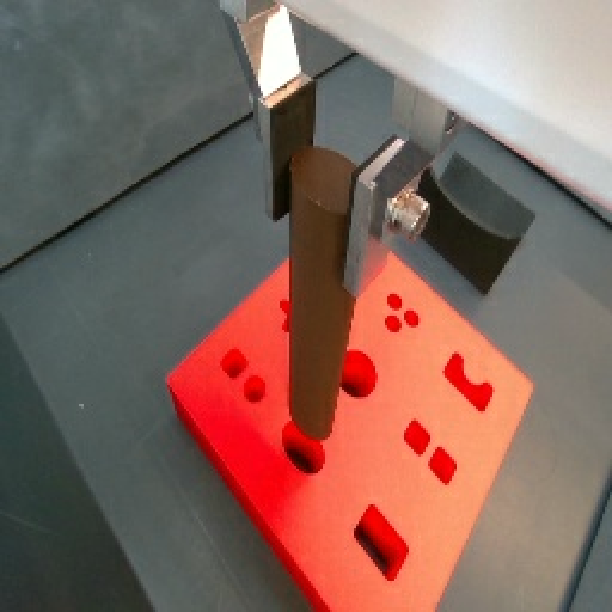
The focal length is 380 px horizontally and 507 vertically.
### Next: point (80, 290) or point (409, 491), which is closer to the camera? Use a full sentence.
Looking at point (80, 290) and point (409, 491), the camera sits closer to point (409, 491).

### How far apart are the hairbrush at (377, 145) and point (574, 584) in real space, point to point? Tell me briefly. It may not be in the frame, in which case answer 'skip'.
skip

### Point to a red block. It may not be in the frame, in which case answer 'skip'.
(252, 443)

